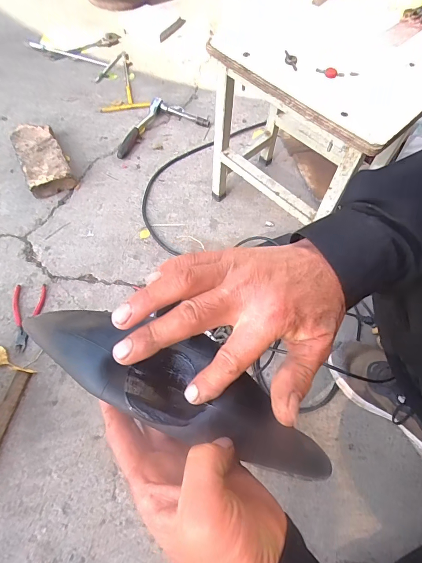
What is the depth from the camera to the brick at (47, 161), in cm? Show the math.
Edge pixels: (25, 124), (57, 194)
Actual size across the view ≈ 19.4 cm
Apparent size = √((57 − 25)² + (194 − 124)²) = 77 px
Focal length ≈ 330 px
Distance from the camera = focal length × actual size ÷ apparent size = 330 × 19.4 ÷ 77 = 83.1 cm
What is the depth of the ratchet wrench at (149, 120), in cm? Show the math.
Edge pixels: (116, 154), (209, 120)
Actual size across the view ≈ 27.1 cm
Apparent size = √((209 − 116)² + (154 − 120)²) = 99 px
Distance from the camera = focal length × actual size ÷ apparent size = 330 × 27.1 ÷ 99 = 90.3 cm
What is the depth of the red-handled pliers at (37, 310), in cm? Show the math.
Edge pixels: (45, 284), (20, 351)
Actual size across the view ≈ 14.6 cm
Apparent size = √((45 − 20)² + (351 − 284)²) = 72 px
Distance from the camera = focal length × actual size ÷ apparent size = 330 × 14.6 ÷ 72 = 66.9 cm
